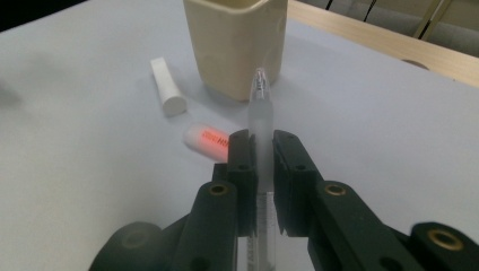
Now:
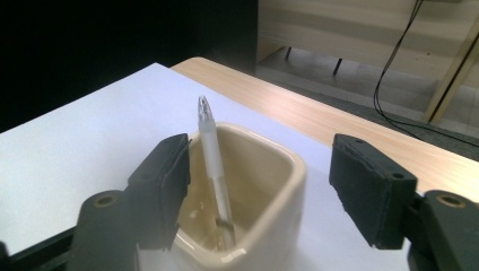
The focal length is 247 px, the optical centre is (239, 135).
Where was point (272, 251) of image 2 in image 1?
[267, 33]
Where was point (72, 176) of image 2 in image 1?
[108, 45]
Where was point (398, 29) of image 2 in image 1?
out of view
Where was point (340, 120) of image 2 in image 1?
[320, 14]
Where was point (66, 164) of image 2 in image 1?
[99, 38]
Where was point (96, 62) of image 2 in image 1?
out of view
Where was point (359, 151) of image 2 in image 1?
on the gripper
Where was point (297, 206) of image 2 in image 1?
[283, 11]
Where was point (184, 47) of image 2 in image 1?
out of view
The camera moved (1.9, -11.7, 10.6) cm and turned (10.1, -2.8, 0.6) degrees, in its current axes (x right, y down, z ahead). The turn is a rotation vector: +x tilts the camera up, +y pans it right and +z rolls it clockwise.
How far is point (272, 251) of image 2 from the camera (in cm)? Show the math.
In image 1: (267, 33)
Lens distortion: small
Corrected for the turn = (267, 33) rotated by (-10.1, 2.8, -0.6) degrees = (277, 80)
Shift in y = 80 − 251 = -171 px
Pixels from centre = 80 − 135 = -55 px
Depth = (focal length × move down − pixels from centre × move ahead) / shift = (247 × (-11.7) − (-55) × 10.6) / (-171) = (-2889.9 − (-583)) / (-171) = -2306.9 / (-171) = 13.5 cm
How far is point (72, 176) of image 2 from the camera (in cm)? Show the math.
In image 1: (108, 45)
Lens distortion: small
Corrected for the turn = (108, 45) rotated by (-10.1, 2.8, -0.6) degrees = (128, 94)
Shift in y = 94 − 176 = -82 px
Pixels from centre = 94 − 135 = -41 px
Depth = (focal length × move down − pixels from centre × move ahead) / shift = (247 × (-11.7) − (-41) × 10.6) / (-82) = (-2889.9 − (-434.6)) / (-82) = -2455.3 / (-82) = 29.9 cm
